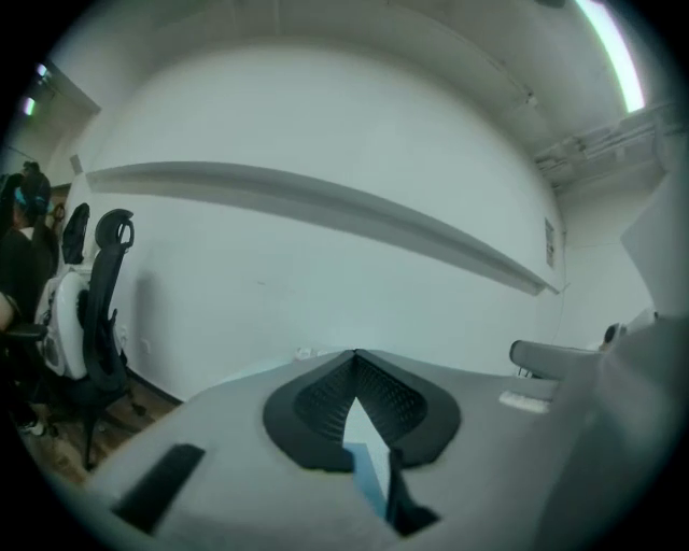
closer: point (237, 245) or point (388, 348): Point (237, 245).
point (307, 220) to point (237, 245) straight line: 37.8 cm.
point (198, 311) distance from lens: 66.9 cm.
